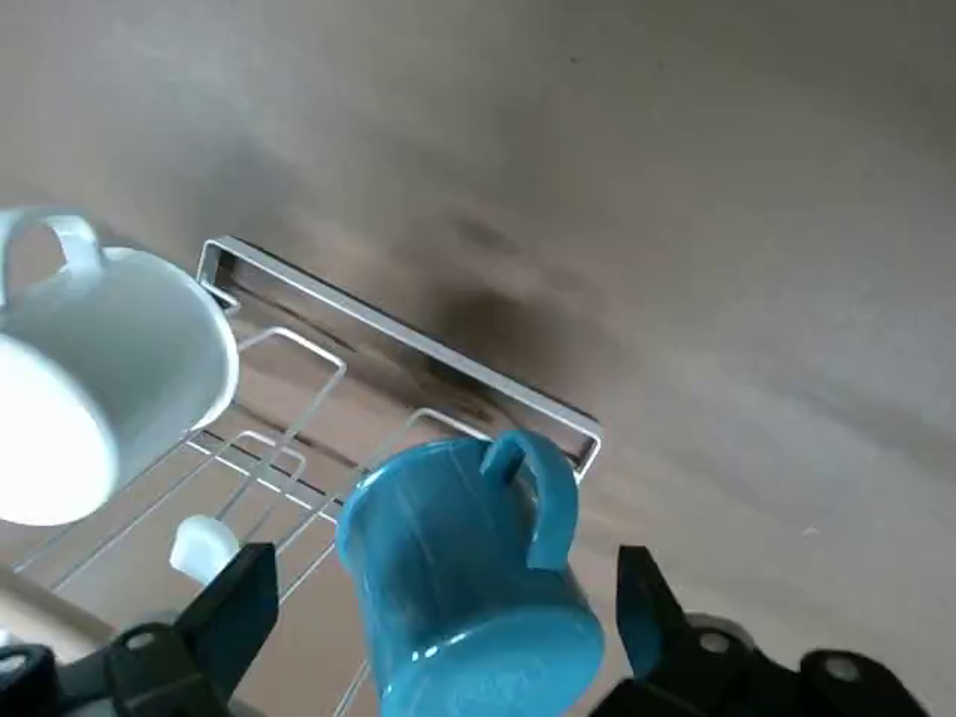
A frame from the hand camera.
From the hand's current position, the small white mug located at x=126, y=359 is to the left.
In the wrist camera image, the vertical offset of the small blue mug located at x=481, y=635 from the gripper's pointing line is 0.015 m down.
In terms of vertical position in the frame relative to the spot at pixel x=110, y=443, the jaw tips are further down.
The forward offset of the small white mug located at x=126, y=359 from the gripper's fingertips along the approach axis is 0.022 m.
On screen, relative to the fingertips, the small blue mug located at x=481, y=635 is lower.
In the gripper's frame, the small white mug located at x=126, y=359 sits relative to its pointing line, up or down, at 0.050 m up.
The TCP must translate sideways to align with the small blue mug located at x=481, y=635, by 0.009 m to the right.
